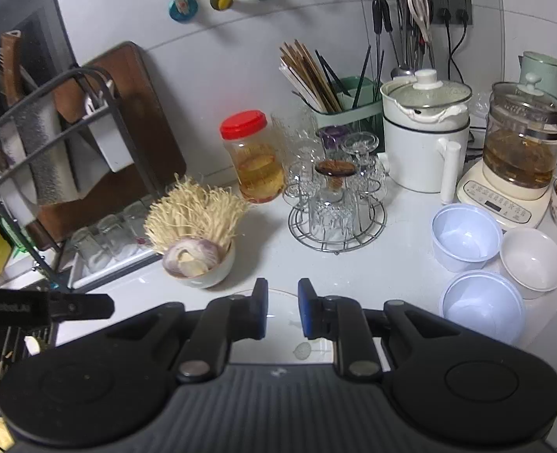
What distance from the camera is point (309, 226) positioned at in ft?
1.550

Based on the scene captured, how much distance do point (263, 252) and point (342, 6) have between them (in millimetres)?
548

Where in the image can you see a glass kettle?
[521,142]

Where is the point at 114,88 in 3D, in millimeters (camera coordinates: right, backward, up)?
(-273, -380, 225)

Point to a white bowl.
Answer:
(531, 257)

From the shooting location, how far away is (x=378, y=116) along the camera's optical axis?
0.546m

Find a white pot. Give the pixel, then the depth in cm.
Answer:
(426, 130), 41.2 cm

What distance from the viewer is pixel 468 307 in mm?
317

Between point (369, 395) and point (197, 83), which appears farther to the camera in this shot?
point (197, 83)

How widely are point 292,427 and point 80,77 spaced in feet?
1.696

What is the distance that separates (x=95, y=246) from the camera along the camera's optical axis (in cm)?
53.0

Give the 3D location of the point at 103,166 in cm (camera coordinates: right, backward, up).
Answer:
(-29.3, -41.2, 9.8)

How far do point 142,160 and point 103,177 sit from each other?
12.2cm

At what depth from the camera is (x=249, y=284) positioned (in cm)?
43.9

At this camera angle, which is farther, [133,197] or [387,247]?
[133,197]

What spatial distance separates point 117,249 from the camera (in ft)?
1.793

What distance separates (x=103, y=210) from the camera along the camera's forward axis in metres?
0.507

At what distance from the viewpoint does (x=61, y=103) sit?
0.328 m

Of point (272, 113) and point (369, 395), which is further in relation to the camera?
point (272, 113)

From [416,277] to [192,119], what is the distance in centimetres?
50.6
